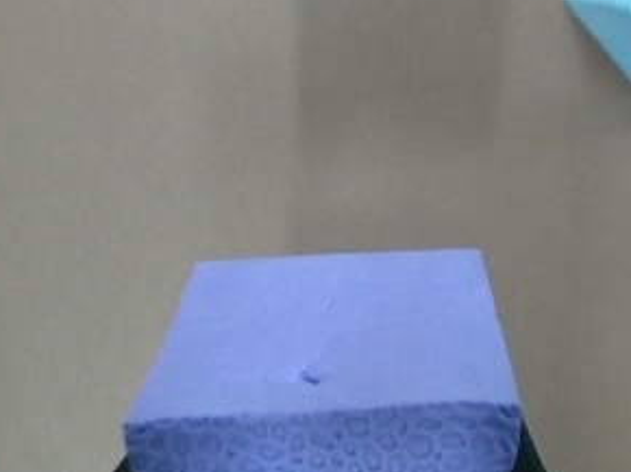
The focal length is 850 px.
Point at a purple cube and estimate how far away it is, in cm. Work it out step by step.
Position in the image: (325, 425)
Edge pixels: (127, 446), (516, 446)
Size in the image = 516 - 127 = 389 px
True size ≈ 5.5 cm
Distance = focal length * true size / size in the image = 850 * 5.5 / 389 = 12.0 cm
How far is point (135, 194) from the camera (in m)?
0.276
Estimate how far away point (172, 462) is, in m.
0.118
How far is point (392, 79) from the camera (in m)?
0.276
